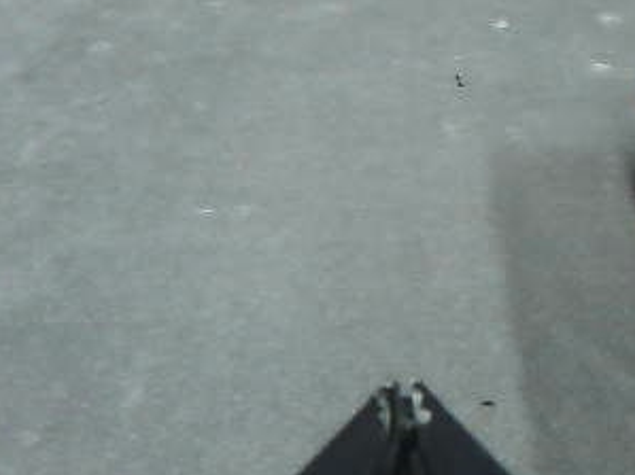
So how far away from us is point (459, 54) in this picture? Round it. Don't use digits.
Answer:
fifty-three centimetres
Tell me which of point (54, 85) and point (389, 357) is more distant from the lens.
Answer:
point (54, 85)
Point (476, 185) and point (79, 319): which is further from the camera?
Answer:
point (476, 185)
